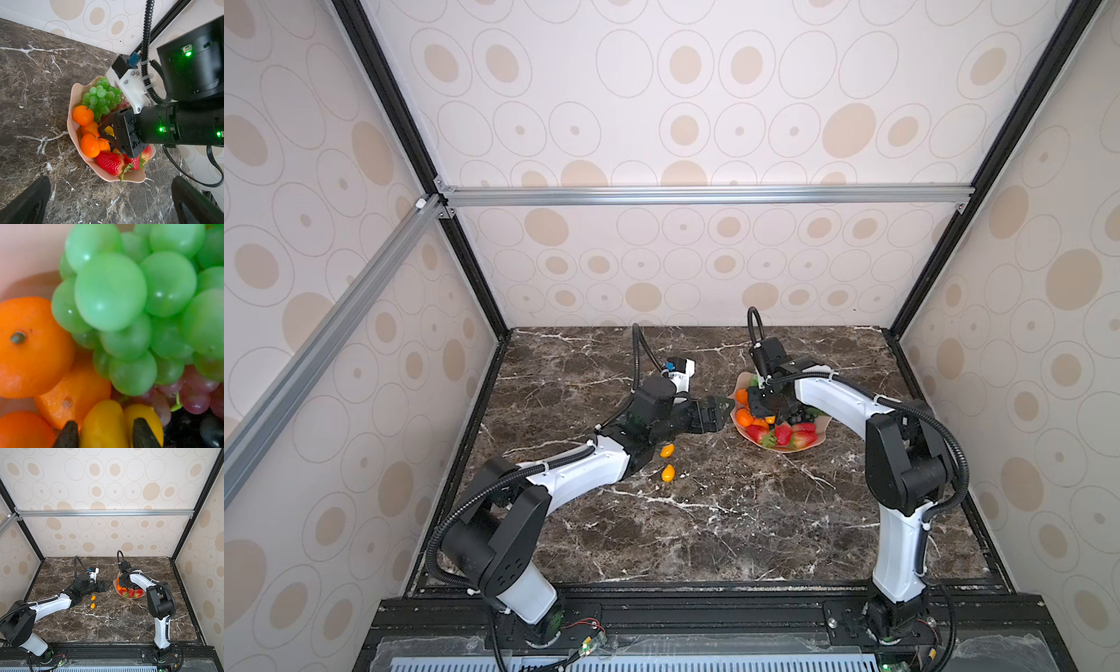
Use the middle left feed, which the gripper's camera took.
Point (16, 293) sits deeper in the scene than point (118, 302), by 1.9 in.
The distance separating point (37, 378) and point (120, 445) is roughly 1.8 in.
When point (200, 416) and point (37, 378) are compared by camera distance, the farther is point (200, 416).
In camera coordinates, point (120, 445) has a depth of 3.4 in.
